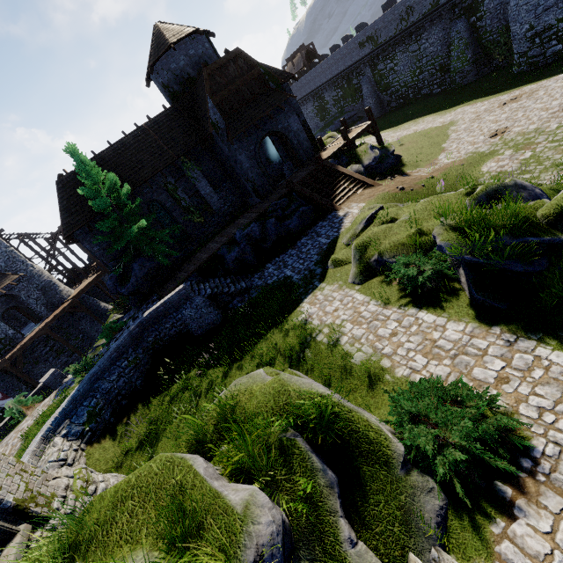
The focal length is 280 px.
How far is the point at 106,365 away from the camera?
42.6 ft

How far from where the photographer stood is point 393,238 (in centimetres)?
1075

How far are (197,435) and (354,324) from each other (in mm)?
5805

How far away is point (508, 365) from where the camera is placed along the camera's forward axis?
575cm

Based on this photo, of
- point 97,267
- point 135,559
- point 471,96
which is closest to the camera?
point 135,559

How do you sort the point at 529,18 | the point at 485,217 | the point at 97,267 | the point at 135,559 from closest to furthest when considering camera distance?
the point at 135,559 < the point at 485,217 < the point at 529,18 < the point at 97,267

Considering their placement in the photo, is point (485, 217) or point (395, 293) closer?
point (485, 217)

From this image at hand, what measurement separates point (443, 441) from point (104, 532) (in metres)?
5.37

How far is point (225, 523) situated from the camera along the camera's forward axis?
3488 mm

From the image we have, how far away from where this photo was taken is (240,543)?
10.8 ft

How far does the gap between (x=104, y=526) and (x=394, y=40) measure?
1869 inches

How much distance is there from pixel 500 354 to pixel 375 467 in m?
3.70

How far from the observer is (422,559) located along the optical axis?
3977 millimetres

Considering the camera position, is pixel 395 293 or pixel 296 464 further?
pixel 395 293

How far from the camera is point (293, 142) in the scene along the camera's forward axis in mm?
22172

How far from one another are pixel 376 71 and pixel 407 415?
46784 mm

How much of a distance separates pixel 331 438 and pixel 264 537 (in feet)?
6.11

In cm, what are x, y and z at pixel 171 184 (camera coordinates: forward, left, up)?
(2152, 844, 743)

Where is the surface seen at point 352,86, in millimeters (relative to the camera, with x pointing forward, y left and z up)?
(42812, -10770, 29634)

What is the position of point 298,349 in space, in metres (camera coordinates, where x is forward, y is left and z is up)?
(10.30, -0.63, -2.49)

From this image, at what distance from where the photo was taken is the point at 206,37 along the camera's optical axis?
71.6ft

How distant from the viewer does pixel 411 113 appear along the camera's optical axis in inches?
1309

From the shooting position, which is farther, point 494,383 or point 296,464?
point 494,383
